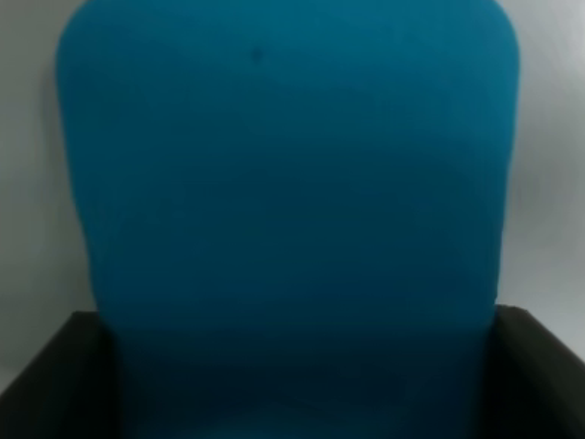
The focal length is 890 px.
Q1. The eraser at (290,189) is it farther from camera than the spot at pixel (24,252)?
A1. No.

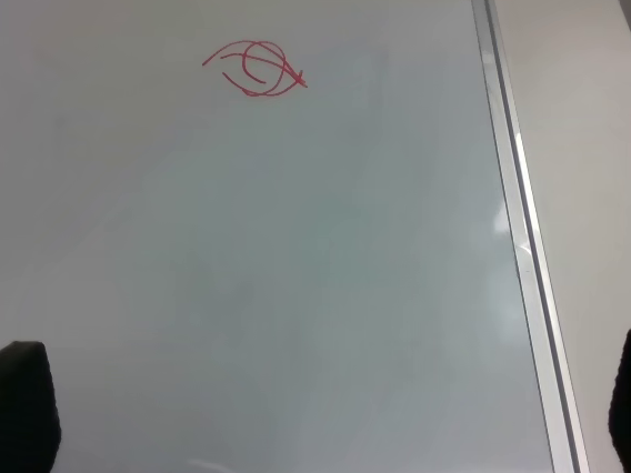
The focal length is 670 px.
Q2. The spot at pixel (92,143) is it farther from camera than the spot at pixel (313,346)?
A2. Yes.

